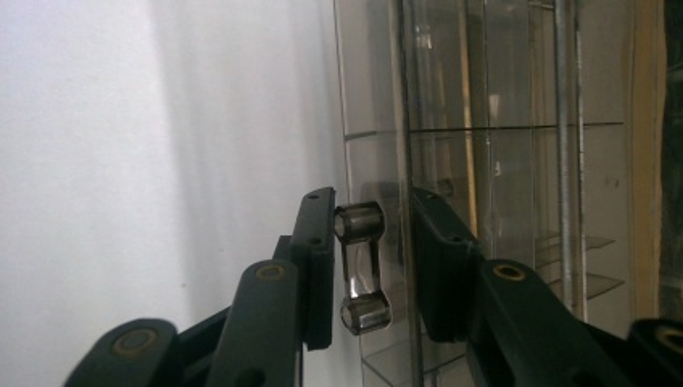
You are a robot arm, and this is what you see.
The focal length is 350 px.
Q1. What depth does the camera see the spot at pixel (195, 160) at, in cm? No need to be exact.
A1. Approximately 16 centimeters

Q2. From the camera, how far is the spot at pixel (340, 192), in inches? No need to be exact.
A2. Approximately 8 inches

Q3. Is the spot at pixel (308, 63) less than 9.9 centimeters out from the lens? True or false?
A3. False

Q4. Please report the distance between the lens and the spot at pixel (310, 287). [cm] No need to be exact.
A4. Approximately 7 centimeters

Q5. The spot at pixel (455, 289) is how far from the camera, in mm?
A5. Approximately 78 millimeters

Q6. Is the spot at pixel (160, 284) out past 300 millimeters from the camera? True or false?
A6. False

